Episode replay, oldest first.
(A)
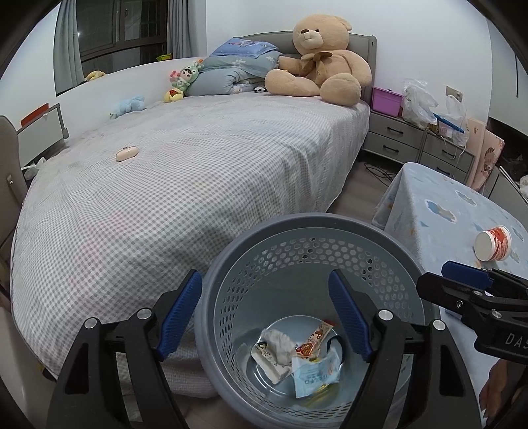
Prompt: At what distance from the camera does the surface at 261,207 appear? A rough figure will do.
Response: Around 32 centimetres.

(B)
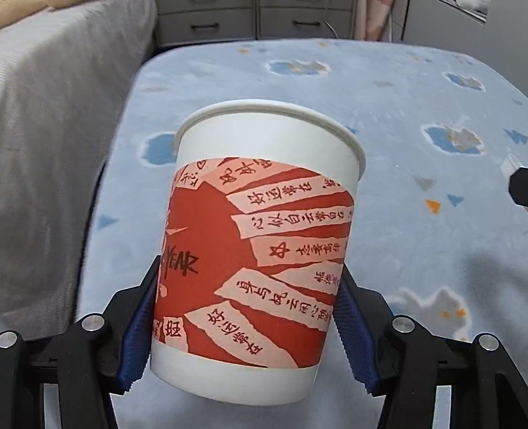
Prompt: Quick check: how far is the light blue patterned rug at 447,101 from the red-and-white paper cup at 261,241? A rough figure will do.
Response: Around 41 centimetres.

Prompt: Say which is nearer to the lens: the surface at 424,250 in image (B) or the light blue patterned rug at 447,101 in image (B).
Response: The surface at 424,250 in image (B).

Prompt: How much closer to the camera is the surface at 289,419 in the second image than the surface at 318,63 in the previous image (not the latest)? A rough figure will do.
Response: 90 centimetres.

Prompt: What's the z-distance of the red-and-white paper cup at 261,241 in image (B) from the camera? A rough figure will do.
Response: Around 8 centimetres.

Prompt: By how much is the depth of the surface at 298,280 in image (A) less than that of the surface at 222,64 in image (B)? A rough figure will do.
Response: 5 centimetres.

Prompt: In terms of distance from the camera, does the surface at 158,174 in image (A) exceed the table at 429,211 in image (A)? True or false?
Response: False.

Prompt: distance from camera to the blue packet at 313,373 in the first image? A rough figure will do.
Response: Around 28 centimetres.

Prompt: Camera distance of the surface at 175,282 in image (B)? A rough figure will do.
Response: Around 8 centimetres.

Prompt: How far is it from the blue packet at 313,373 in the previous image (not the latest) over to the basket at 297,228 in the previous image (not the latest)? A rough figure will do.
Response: Around 25 centimetres.

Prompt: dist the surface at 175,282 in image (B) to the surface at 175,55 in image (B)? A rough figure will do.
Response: Around 44 centimetres.

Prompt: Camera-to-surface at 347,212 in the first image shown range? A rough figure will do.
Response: Around 98 centimetres.

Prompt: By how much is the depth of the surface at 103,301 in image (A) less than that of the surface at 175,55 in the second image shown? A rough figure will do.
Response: 28 centimetres.

